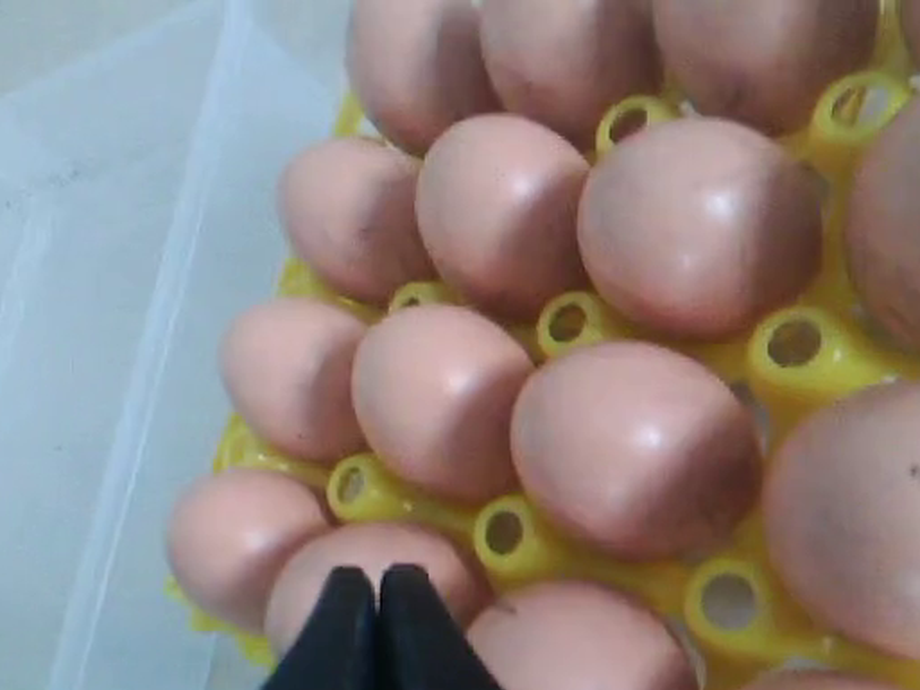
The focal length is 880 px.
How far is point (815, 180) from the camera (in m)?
0.17
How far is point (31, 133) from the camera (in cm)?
45.2
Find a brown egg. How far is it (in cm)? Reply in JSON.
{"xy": [633, 443], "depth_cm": 15.9}
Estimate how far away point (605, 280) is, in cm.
17.9
